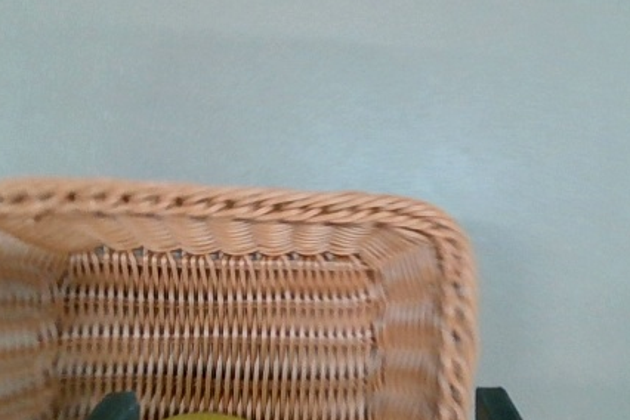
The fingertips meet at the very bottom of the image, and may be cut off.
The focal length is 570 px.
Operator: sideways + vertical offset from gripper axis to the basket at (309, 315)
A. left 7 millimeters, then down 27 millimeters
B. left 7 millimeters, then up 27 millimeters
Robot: A
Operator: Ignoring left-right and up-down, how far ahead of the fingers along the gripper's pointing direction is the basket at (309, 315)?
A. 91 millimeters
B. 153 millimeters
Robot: B
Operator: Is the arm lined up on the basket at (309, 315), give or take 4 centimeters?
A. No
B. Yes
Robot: B
